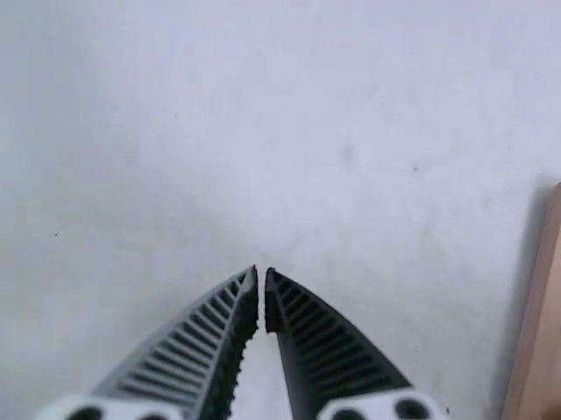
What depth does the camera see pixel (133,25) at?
16.8 centimetres
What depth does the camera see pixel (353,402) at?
7.6 centimetres
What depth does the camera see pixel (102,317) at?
15.2 centimetres
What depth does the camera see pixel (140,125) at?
16.2 centimetres
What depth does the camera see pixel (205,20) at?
16.9 centimetres
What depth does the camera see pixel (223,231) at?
15.8 centimetres
